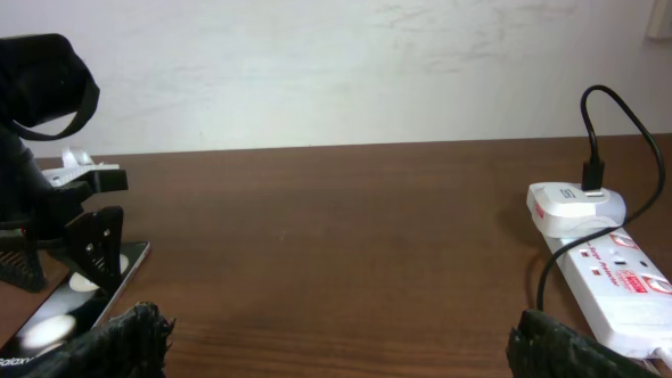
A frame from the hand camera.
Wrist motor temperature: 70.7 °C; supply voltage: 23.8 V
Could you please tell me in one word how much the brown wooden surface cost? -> Unknown
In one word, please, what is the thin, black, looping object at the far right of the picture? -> Cable
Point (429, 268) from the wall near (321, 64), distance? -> 36.1 cm
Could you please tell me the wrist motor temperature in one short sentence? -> The wrist motor temperature is 70.7 °C.
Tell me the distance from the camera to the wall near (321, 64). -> 56.7 cm
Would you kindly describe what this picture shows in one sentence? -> A brown wooden surface stands against a pale wall, with black robotic parts and a flat dark item holding white rounded shapes on the left, a white power strip with a plug and black cable on the right, and dark gripper fingers at the bottom edge.
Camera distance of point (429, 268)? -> 35.1 cm
